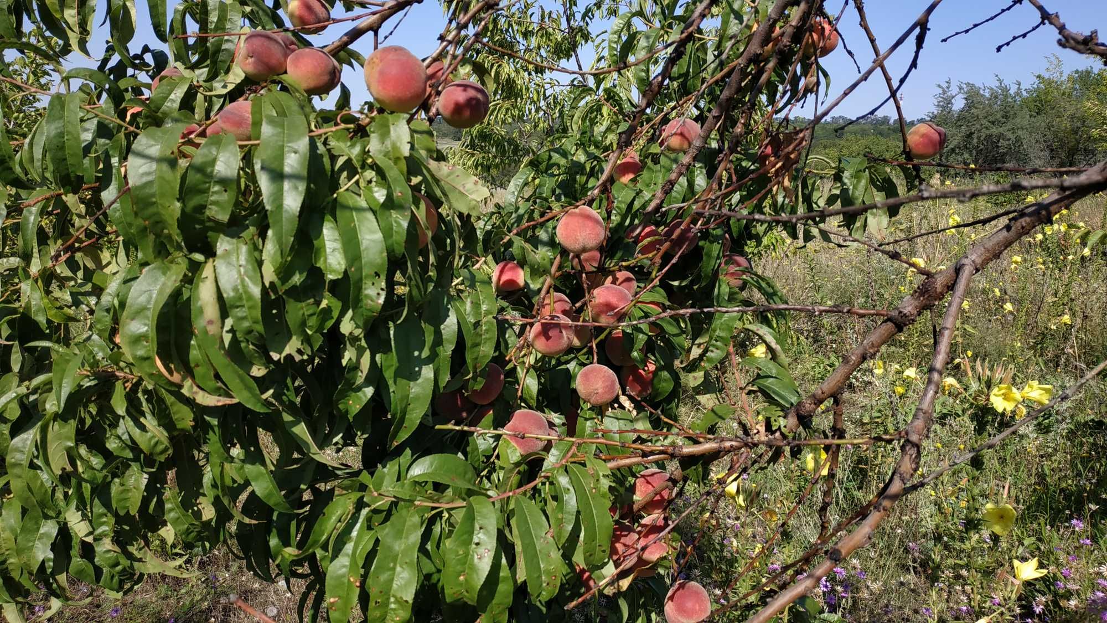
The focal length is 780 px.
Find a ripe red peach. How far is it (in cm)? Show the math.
Location: (395, 79)
Endpoints: (377, 49), (414, 109)
Apparent size = sqrt((414 - 377)^2 + (109 - 49)^2) = 70 px
Physical size ≈ 6.2 cm
Depth = focal length * physical size / apparent size = 780 * 6.2 / 70 = 69.1 cm
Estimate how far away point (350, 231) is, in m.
0.557
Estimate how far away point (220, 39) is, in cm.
72.3
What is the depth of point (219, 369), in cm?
55.0
